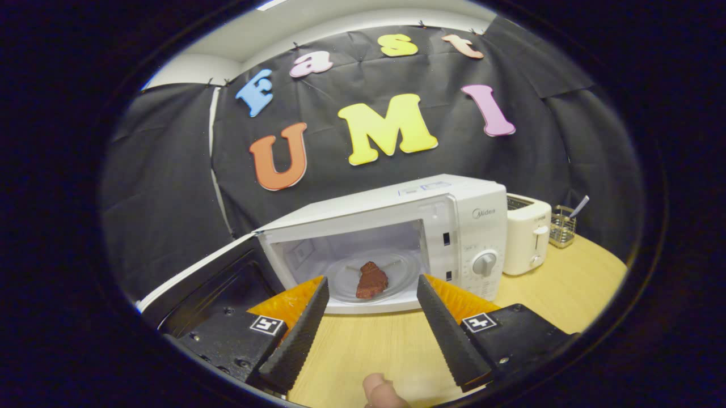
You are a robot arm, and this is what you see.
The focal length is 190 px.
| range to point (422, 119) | 26 in |
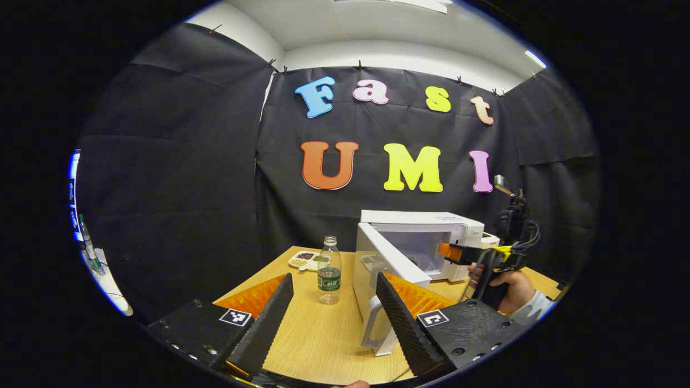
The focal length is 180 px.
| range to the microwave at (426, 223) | 18 in |
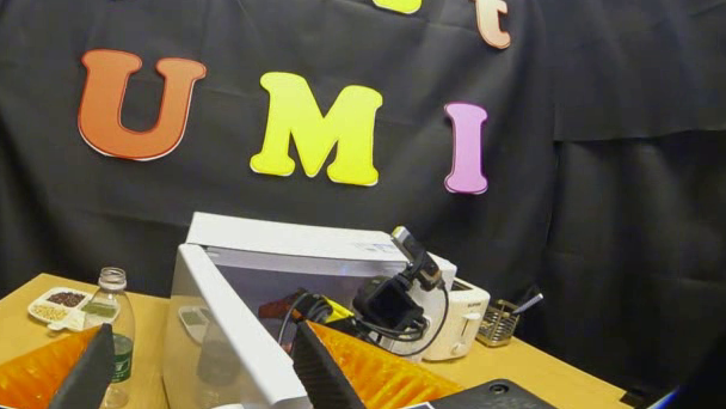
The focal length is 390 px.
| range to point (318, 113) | 36 in |
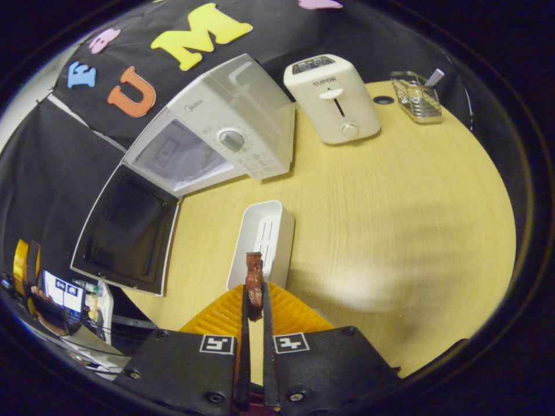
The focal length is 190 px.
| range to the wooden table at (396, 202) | 9 in |
